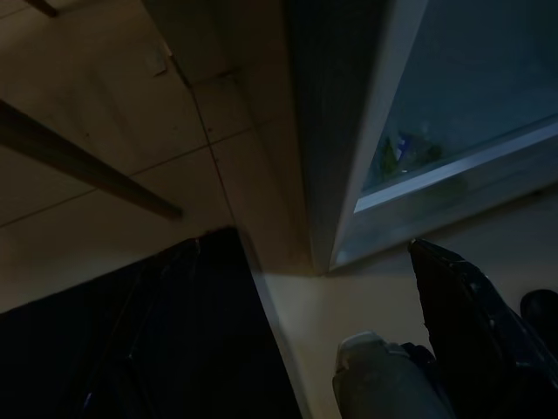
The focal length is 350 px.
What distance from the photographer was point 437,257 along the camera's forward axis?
9.2 centimetres

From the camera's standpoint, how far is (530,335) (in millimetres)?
67

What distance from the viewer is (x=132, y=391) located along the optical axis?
0.065m

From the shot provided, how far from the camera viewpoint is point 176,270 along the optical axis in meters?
0.088

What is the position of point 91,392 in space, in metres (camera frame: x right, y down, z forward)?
(-0.032, 0.031, 0.058)

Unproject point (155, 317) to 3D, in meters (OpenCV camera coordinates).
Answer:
(-0.027, 0.023, 0.074)

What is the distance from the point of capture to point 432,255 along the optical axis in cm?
9.5

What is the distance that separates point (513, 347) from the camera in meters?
0.065

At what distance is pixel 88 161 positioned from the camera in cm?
32.2

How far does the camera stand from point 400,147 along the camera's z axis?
0.479 m

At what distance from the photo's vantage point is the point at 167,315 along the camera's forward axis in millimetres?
81
